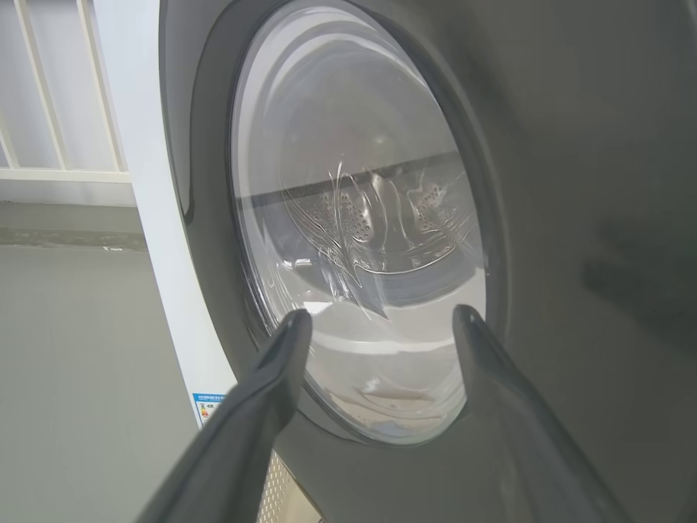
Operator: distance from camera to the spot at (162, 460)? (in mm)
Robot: Around 605 millimeters.
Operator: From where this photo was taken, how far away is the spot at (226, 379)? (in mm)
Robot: Around 537 millimeters.
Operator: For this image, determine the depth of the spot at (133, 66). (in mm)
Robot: Around 356 millimeters.
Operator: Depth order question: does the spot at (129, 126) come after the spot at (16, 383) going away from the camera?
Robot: No.
